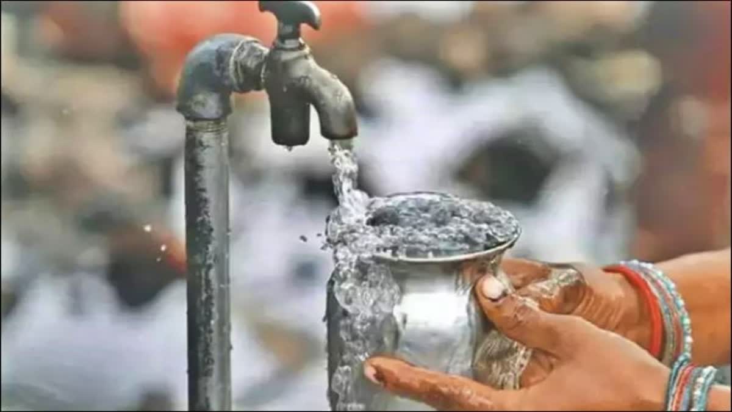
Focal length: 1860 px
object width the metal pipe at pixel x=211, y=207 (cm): 2.2
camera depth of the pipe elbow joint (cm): 98.3
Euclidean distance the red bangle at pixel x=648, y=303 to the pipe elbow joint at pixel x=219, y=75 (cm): 26.0
